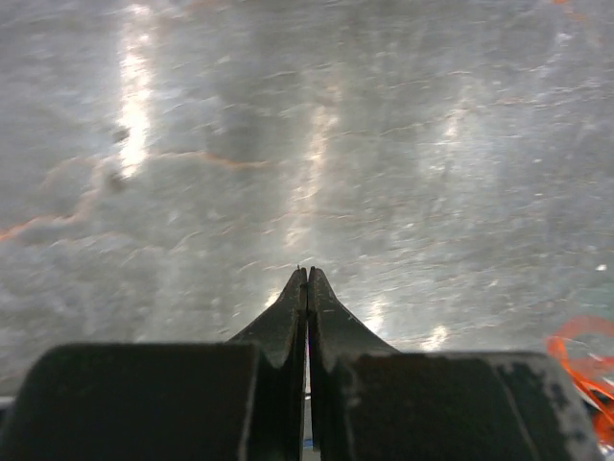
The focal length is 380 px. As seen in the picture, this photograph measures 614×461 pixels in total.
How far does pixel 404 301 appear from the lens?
0.887 feet

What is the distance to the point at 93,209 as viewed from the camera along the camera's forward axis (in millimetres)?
190

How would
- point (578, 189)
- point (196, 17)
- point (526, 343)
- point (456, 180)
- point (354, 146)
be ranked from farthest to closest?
point (526, 343), point (578, 189), point (456, 180), point (354, 146), point (196, 17)

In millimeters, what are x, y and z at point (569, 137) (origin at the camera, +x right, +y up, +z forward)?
(157, 57, 229)

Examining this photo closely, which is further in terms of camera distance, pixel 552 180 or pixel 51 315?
pixel 552 180

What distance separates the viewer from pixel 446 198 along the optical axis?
0.762 ft

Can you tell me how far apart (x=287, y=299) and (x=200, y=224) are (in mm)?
111

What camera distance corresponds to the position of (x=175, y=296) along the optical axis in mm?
227

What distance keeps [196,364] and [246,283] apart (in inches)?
8.03

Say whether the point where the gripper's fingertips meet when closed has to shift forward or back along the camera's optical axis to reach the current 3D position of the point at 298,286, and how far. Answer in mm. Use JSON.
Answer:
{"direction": "back", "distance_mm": 23}

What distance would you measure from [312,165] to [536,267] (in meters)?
0.198

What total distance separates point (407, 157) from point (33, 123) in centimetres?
18.3

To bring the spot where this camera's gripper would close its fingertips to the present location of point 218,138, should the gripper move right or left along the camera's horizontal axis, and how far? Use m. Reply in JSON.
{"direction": "left", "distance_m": 0.044}

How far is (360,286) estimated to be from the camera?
0.834ft

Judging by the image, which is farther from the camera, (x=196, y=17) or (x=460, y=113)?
(x=460, y=113)

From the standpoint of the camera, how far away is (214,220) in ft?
0.679

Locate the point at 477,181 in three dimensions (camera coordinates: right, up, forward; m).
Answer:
(0.101, 0.030, 0.231)

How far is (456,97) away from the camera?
0.200m

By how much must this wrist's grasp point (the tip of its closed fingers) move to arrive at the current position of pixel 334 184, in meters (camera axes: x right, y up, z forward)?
(0.014, 0.045, 0.062)

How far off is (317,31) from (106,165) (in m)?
0.118

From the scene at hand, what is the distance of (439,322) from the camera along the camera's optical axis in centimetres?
29.1

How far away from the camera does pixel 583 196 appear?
0.839 feet

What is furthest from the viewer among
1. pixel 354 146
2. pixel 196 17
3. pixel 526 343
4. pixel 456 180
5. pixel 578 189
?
pixel 526 343

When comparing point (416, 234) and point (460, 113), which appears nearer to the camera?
point (460, 113)

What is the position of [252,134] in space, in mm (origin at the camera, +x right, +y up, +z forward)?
(-30, 48, 188)

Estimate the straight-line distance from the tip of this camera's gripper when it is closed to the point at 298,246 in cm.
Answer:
7.9
